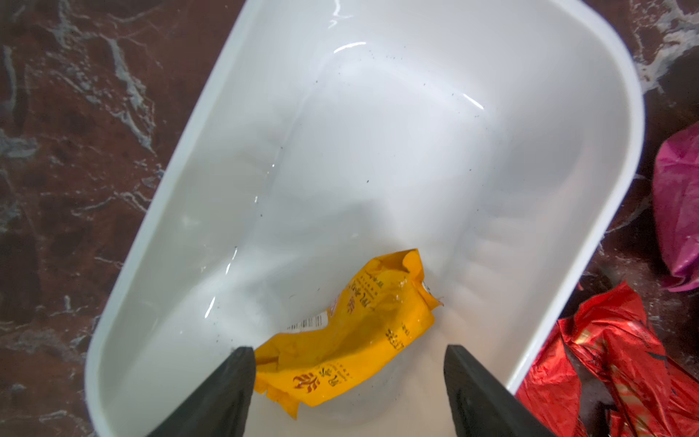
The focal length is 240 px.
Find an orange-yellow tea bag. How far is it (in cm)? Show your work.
Pixel: (311, 365)
Edge pixels: (269, 398), (423, 278)
Apparent size = sqrt((423 - 269)^2 + (398 - 278)^2) = 195 px
Physical size ≈ 10.3 cm
Depth = focal length * physical size / apparent size = 240 * 10.3 / 195 = 12.7 cm
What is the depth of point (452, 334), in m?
0.146
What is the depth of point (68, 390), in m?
0.166
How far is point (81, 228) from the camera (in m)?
0.159
